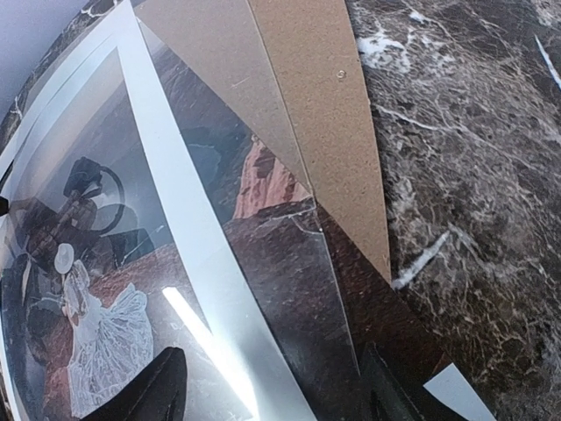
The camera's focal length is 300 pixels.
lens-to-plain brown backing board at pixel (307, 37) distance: 13.9 cm
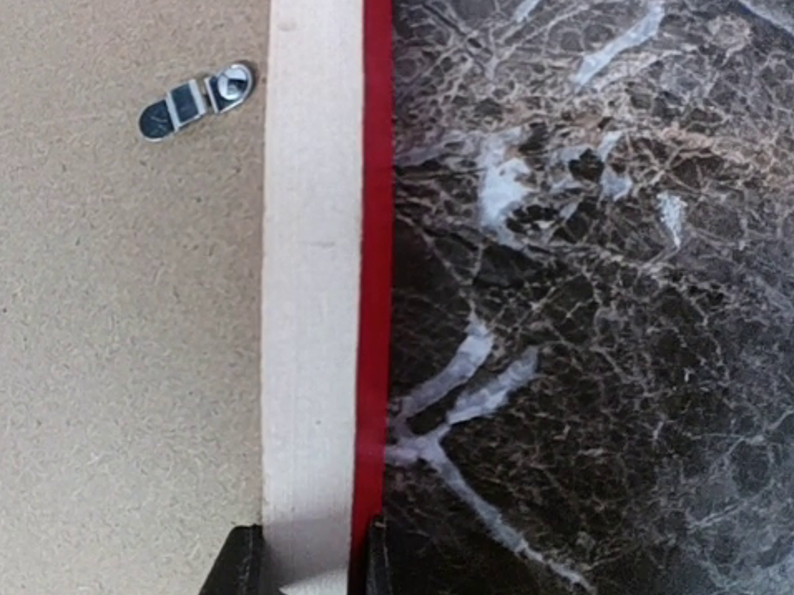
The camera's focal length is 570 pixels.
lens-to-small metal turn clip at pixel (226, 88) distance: 10.1 cm
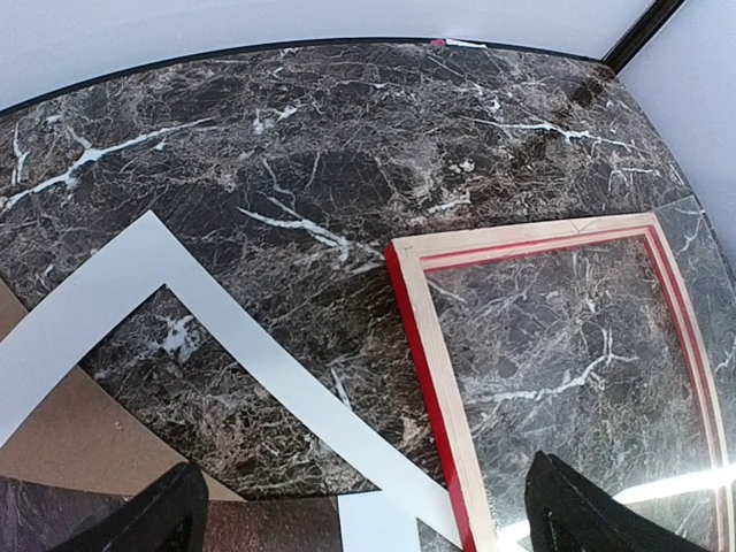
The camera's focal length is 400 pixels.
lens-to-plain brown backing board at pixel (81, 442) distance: 17.7 cm
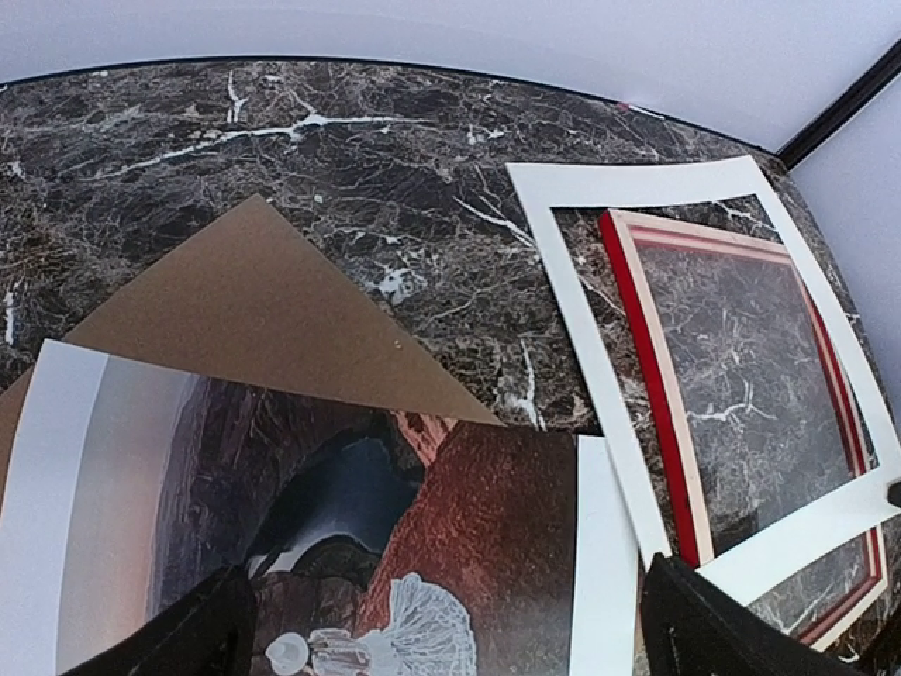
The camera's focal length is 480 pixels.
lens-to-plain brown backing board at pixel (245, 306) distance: 27.9 cm
